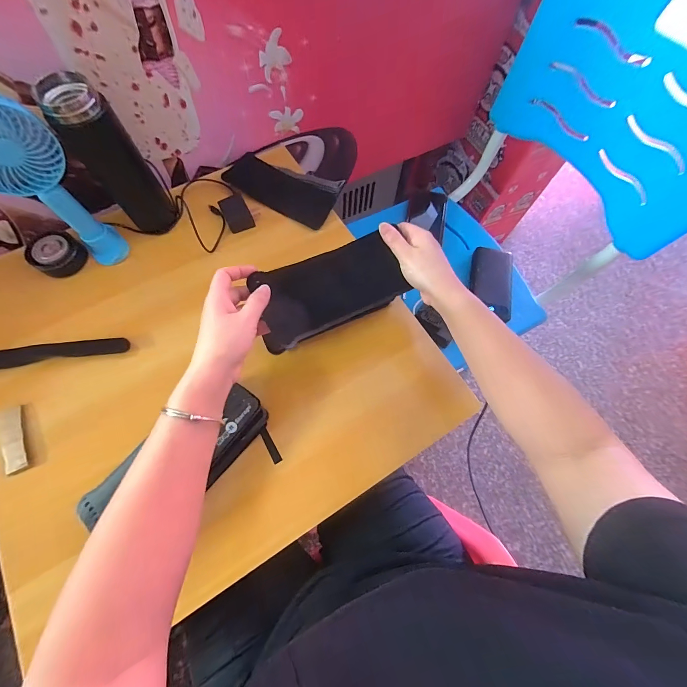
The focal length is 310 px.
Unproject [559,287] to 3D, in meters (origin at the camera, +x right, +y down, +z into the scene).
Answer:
(0.847, -0.221, 1.201)

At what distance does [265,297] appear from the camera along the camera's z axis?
32.3 centimetres

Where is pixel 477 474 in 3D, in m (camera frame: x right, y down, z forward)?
(0.404, 0.395, 0.923)

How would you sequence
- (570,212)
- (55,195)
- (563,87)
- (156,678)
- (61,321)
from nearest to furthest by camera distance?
(156,678), (55,195), (61,321), (563,87), (570,212)

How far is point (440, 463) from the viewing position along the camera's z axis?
3.009ft

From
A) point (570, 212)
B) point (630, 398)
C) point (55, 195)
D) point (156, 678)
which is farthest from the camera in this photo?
point (570, 212)

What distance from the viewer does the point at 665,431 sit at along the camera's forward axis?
118.8 centimetres

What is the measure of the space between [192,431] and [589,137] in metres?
0.753

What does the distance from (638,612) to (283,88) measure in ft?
2.565

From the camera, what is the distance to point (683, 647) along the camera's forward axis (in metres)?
0.160

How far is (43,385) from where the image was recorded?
41.4 cm

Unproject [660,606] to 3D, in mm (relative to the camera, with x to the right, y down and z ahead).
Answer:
(183, 152, 177)

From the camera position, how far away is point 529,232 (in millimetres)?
1286

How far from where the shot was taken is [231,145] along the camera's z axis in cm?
59.1

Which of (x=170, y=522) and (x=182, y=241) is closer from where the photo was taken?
(x=170, y=522)

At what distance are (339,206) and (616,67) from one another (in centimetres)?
68.9

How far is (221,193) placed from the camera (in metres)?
0.554

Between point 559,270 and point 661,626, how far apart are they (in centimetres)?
138.2

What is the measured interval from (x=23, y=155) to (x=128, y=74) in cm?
19.0

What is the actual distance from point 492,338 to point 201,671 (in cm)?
55.1

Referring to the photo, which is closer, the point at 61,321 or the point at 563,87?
the point at 61,321

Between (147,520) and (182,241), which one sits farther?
(182,241)

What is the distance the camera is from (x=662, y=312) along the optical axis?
139.5cm
